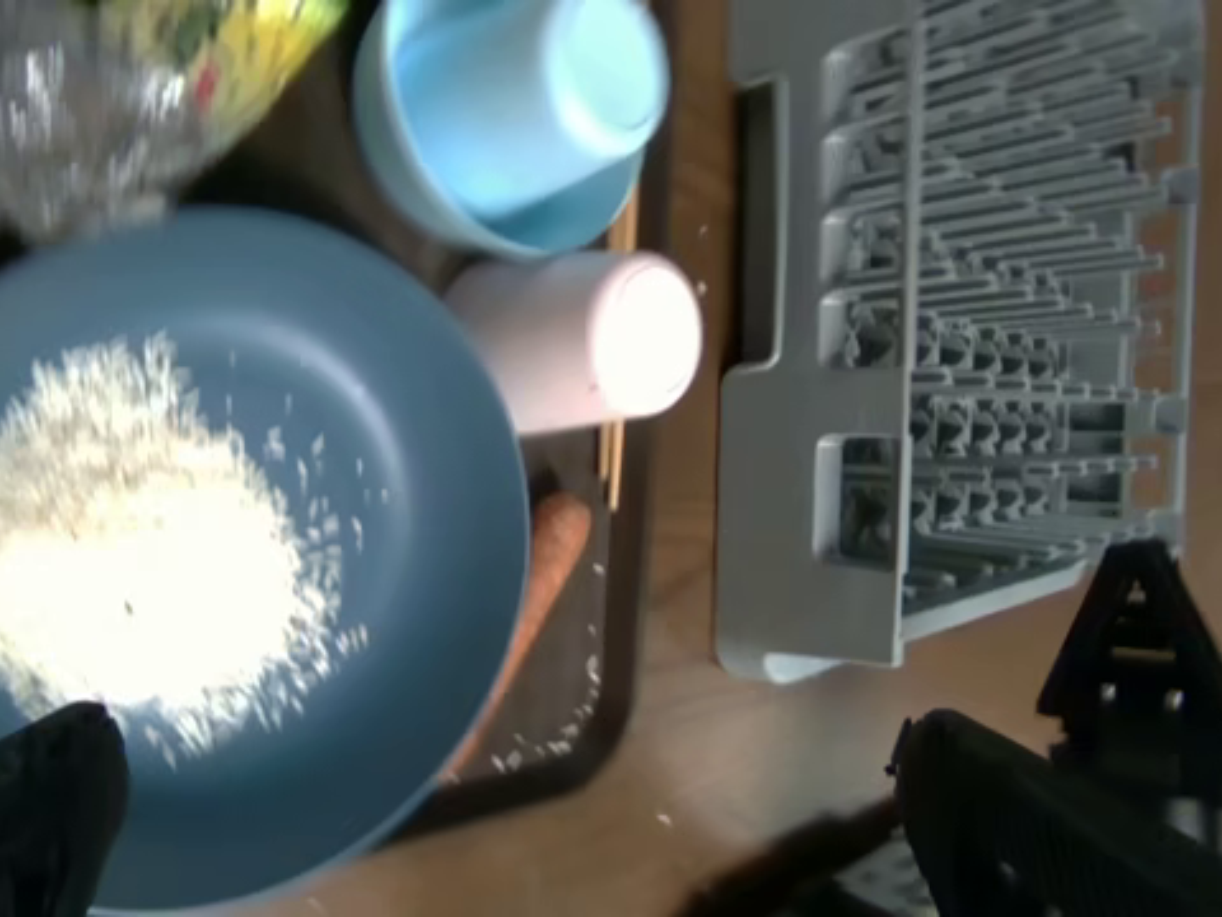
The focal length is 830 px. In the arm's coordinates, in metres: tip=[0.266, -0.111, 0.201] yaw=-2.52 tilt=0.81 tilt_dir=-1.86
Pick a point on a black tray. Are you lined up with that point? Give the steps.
Black tray: at (291, 169)
Spot straight below the gripper: (82, 568)
Error right in the picture ≈ 0.064 m
Error up in the picture ≈ 0.135 m
Picture right, in the arm's axes = (cos(yaw), sin(yaw)) = (cos(-2.52), sin(-2.52)) = (-0.813, -0.582)
Picture up, in the arm's axes = (-sin(yaw), cos(yaw)) = (0.582, -0.813)
Move = error right * picture right + error up * picture up = 0.064 * (-0.813, -0.582) + 0.135 * (0.582, -0.813) = (0.027, -0.147) m
Target = tip + move = (0.266, -0.111) + (0.027, -0.147) = (0.293, -0.258) m
Length of the move = sqrt(0.027^2 + (-0.147)^2) = 0.149 m
Lined up (within 0.02 m)? 0.149 >= 0.02, so no
